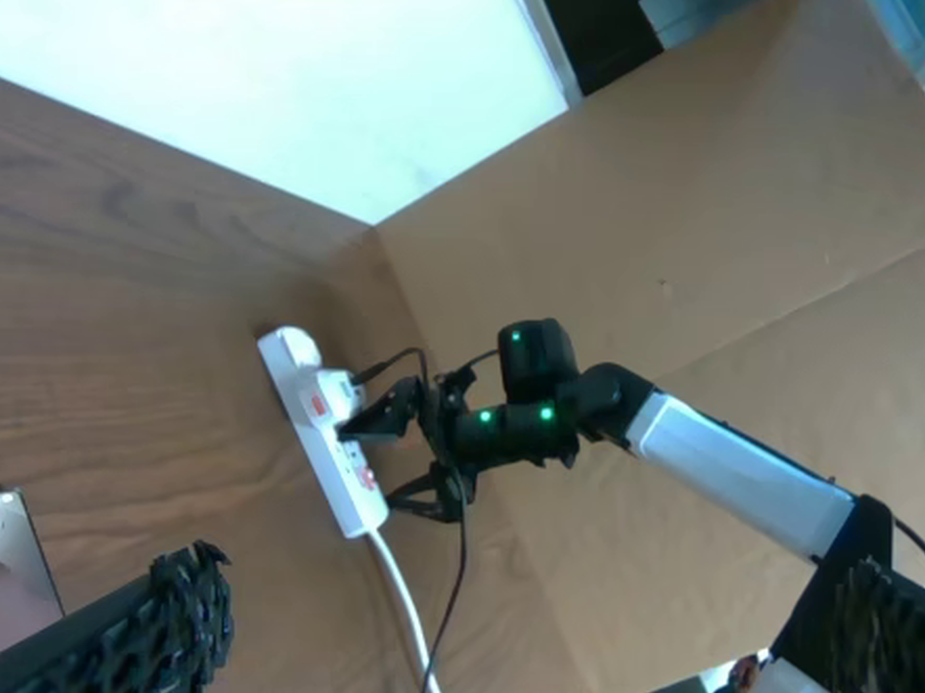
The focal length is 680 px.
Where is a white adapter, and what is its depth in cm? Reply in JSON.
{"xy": [323, 398], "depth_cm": 61.0}
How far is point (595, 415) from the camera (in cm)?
58.8
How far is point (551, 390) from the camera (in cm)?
62.0
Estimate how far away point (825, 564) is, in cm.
46.2
